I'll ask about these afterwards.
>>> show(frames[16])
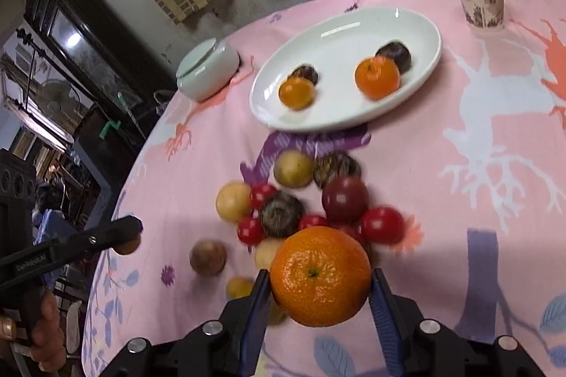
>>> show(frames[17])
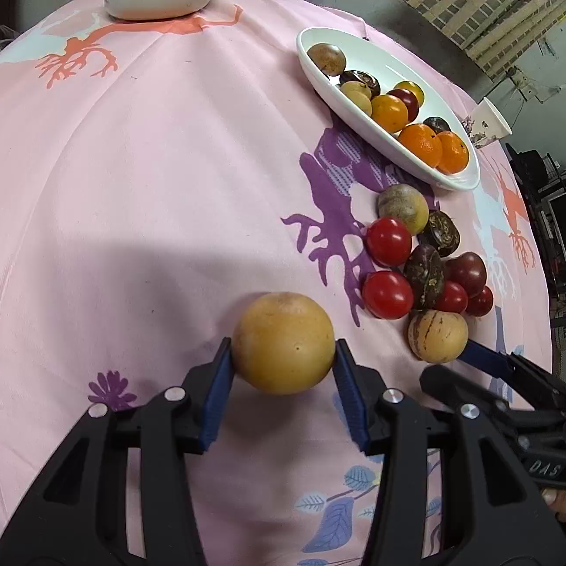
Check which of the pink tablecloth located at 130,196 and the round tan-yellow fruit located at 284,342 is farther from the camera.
pink tablecloth
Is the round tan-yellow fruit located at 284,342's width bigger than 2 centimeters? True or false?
True
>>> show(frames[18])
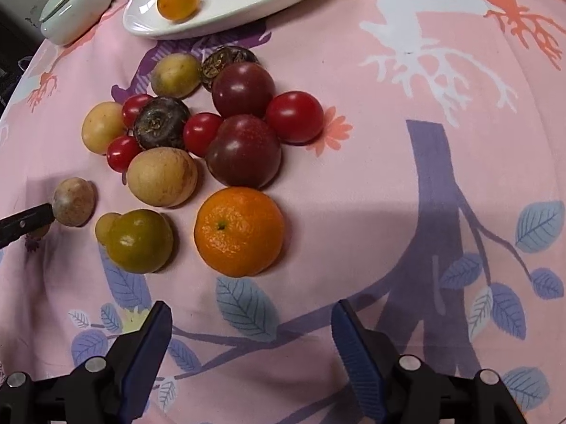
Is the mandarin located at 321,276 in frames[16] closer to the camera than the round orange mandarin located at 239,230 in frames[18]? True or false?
True
